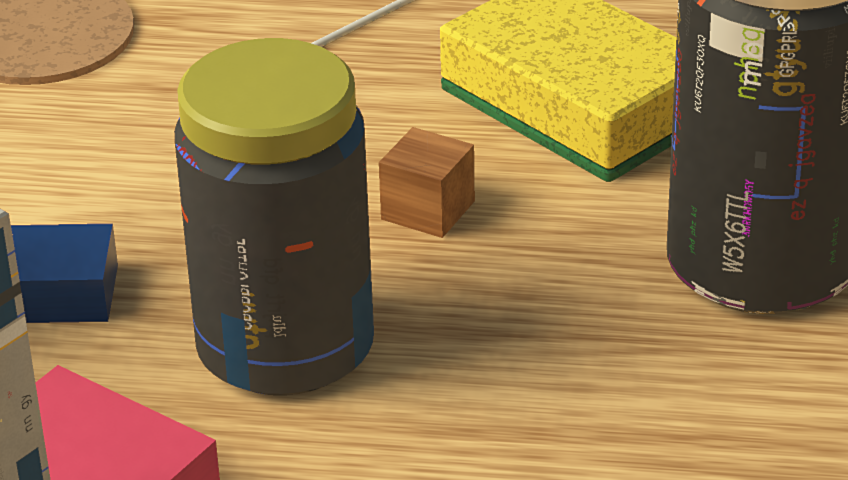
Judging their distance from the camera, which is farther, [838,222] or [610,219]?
[610,219]

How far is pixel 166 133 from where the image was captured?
1044 mm

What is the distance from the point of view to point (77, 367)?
91.8 centimetres

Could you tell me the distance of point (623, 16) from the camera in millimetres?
1049

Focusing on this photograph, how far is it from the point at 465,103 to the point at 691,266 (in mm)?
167

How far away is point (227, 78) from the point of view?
854mm

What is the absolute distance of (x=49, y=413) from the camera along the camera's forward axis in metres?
0.849

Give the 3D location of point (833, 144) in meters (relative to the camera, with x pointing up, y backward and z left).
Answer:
(0.035, -0.884, -0.151)

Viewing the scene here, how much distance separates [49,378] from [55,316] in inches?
3.05

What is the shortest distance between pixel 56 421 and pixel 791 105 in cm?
28.6

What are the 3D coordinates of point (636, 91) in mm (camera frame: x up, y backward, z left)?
(62, -1001, -89)

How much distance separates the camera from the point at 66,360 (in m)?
0.921

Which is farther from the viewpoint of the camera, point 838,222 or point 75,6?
point 75,6

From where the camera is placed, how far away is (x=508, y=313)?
0.938m

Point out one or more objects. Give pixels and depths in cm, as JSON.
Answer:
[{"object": "sponge", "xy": [567, 78], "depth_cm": 101.0}, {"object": "jar", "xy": [275, 215], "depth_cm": 84.5}]

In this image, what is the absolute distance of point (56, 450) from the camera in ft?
2.732

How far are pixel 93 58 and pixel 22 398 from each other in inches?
16.22
